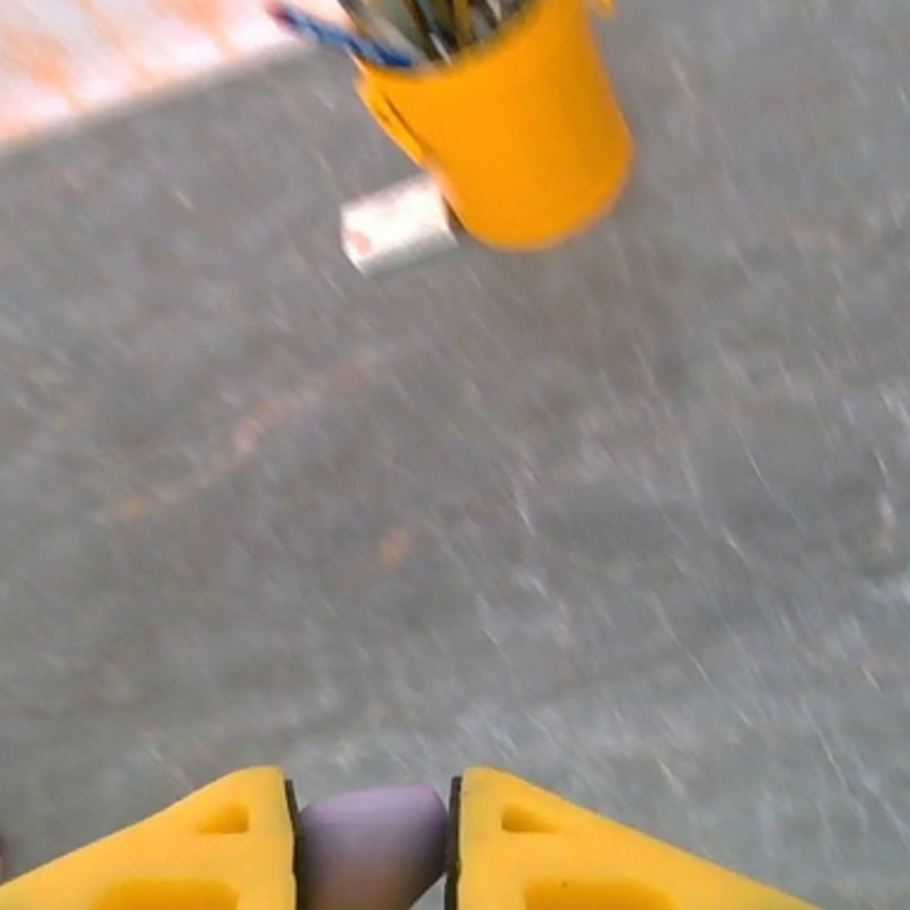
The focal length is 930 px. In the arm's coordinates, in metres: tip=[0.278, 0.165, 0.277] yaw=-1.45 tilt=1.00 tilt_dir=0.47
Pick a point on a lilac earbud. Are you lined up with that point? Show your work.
Lilac earbud: at (376, 844)
Spot straight below the gripper: (386, 819)
Error right in the image ~ 0.001 m
Error up in the image ~ -0.002 m
Image right, in the arm's axes = (cos(yaw), sin(yaw)) = (cos(-1.45), sin(-1.45)) = (0.121, -0.993)
Image up, in the arm's axes = (-sin(yaw), cos(yaw)) = (0.993, 0.121)
Move = error right * image right + error up * image up = 0.001 * (0.121, -0.993) + (-0.002) * (0.993, 0.121) = (-0.002, -0.001) m
Target = tip + move = (0.278, 0.165) + (-0.002, -0.001) = (0.276, 0.164) m
Distance to move = sqrt((-0.002)**2 + (-0.001)**2) = 0.002 m
Lined up (within 0.02 m)? 0.002 < 0.02, so yes
